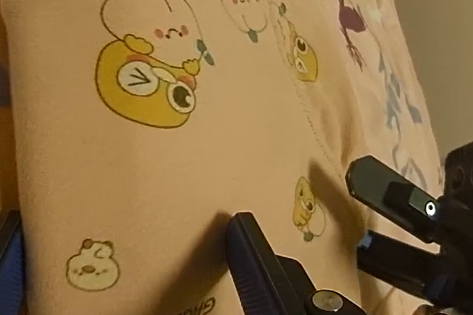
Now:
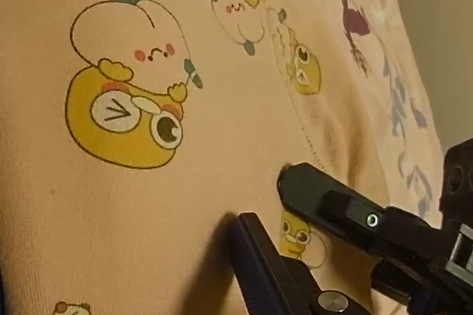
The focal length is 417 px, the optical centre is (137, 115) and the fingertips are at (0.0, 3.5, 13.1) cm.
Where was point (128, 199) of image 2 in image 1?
[148, 152]
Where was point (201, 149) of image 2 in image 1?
[211, 116]
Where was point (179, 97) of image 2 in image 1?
[192, 70]
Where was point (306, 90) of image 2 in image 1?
[305, 77]
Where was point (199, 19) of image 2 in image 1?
[209, 6]
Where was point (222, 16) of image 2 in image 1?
[229, 6]
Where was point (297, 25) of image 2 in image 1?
[296, 19]
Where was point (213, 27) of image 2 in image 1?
[221, 15]
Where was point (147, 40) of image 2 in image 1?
[165, 21]
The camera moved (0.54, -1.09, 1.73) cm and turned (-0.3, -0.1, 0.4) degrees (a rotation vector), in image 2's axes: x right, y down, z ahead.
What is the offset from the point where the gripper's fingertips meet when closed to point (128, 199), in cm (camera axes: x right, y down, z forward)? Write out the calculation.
In image 1: (148, 152)
Lens distortion: small
Without the rotation = (148, 152) rotated by (0.3, 0.1, -0.4) degrees = (149, 150)
Disparity in y = 150 - 199 = -49 px
Pixels from centre = 150 - 115 = 35 px
Depth = (focal length · move down - pixels from centre · move ahead) / disparity = (417 · (-1.09) - 35 · 1.73) / (-49) = (-454.53 - 60.55) / (-49) = -515.08 / (-49) = 10.5 cm
Right of the camera = (x - centre x) · depth / focal length = (128 - 137) · 10.5 / 417 = -0.2 cm
Down from the camera = (y - centre y) · depth / focal length = (199 - 115) · 10.5 / 417 = 2.1 cm
From the fingertips = (right, down, depth) - fingertips = (-0.2, 2.1, 10.5) - (0.0, 3.5, 13.1) = (-0.2, -1.4, -2.6) cm
If I closed now, would that point be between the fingertips? no
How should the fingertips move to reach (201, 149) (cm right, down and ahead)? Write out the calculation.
In image 1: (211, 116)
Lens distortion: small
Without the rotation = (211, 116) rotated by (0.3, 0.1, -0.4) degrees = (212, 113)
Disparity in y = 113 - 149 = -36 px
Pixels from centre = 113 - 115 = -2 px
Depth = (focal length · move down - pixels from centre · move ahead) / disparity = (417 · (-1.09) - (-2) · 1.73) / (-36) = (-454.53 - (-3.46)) / (-36) = -451.07 / (-36) = 12.5 cm
Right of the camera = (x - centre x) · depth / focal length = (201 - 137) · 12.5 / 417 = 1.9 cm
Down from the camera = (y - centre y) · depth / focal length = (149 - 115) · 12.5 / 417 = 1.0 cm
From the fingertips = (right, down, depth) - fingertips = (1.9, 1.0, 12.5) - (0.0, 3.5, 13.1) = (1.9, -2.5, -0.6) cm
If I closed now, would that point be between the fingertips? no
